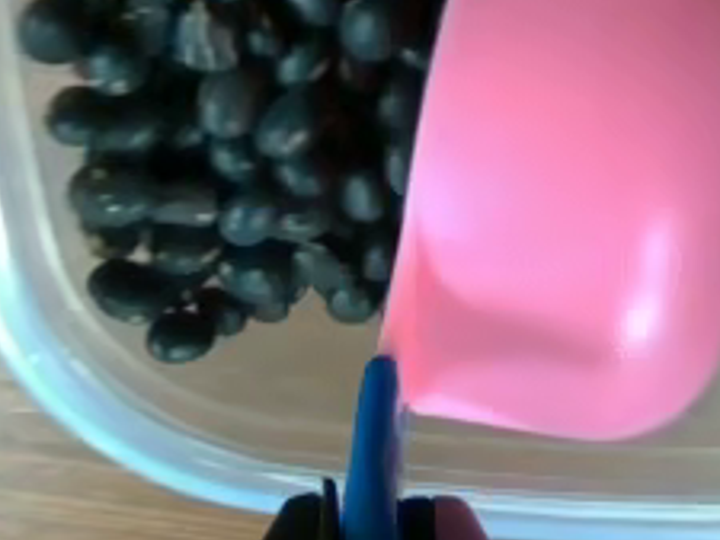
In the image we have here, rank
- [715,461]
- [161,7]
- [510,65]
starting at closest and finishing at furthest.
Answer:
[510,65]
[161,7]
[715,461]

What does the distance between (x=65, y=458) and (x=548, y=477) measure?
0.373ft

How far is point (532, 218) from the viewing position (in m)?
0.116

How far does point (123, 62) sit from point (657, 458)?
0.155 m

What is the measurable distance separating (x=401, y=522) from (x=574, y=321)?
0.040 m

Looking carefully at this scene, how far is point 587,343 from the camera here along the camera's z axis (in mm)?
119

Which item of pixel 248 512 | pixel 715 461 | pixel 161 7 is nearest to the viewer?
pixel 161 7

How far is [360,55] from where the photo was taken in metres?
0.136

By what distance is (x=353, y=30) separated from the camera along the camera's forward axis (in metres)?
0.133

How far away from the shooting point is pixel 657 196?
0.115 meters

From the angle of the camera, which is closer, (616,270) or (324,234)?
(616,270)

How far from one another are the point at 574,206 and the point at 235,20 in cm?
5.3

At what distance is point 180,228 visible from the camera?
0.486 feet

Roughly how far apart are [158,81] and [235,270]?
3.0cm

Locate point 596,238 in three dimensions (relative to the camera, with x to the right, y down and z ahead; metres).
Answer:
(0.027, -0.004, 0.116)

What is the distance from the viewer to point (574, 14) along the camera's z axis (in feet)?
0.373

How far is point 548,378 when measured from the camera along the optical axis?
121 mm

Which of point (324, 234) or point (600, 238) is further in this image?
point (324, 234)

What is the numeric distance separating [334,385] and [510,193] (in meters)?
0.124

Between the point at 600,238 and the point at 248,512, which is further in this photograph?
the point at 248,512

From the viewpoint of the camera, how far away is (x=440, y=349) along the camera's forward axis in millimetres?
119

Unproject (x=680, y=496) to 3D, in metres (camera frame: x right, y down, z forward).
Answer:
(0.073, 0.051, 0.240)

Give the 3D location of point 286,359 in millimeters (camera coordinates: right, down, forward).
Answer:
(-16, 19, 230)
